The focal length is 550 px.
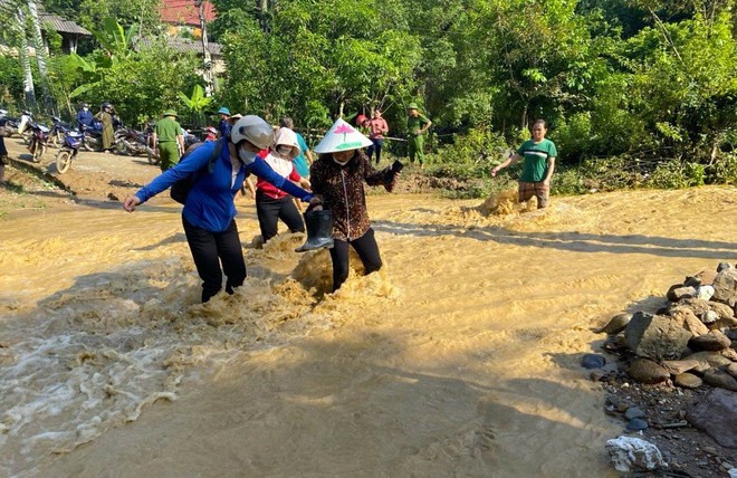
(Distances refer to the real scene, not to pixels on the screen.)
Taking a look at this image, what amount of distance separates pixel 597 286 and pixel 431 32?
17.8m

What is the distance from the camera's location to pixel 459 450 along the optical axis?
3090 mm

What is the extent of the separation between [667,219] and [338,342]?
5883 millimetres

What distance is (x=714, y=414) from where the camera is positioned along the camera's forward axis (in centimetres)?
305

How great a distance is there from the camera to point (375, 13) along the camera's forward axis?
54.2 ft

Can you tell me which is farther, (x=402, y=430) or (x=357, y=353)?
(x=357, y=353)

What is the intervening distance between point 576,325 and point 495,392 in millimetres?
1290

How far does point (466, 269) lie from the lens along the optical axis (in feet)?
20.8

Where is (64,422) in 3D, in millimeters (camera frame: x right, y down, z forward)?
(-2049, 1237, 3688)

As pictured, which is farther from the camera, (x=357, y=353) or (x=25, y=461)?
(x=357, y=353)

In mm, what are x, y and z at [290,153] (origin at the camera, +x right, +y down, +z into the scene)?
(-887, -976, 6258)

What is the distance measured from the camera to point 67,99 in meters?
23.8

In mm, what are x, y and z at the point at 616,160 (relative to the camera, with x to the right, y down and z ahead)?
(5206, -1650, 11477)

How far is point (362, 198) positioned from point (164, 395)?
88.6 inches

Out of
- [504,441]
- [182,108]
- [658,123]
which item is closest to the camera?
[504,441]

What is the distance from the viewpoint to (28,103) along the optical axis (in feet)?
65.0

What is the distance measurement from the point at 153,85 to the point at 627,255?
17.3 m

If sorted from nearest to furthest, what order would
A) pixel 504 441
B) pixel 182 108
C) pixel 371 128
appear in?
1. pixel 504 441
2. pixel 371 128
3. pixel 182 108

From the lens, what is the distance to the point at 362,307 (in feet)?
17.0

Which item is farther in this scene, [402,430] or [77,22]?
[77,22]

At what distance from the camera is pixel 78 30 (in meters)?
32.6

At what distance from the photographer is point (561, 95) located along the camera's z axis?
13875 mm

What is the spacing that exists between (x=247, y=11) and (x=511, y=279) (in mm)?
28029
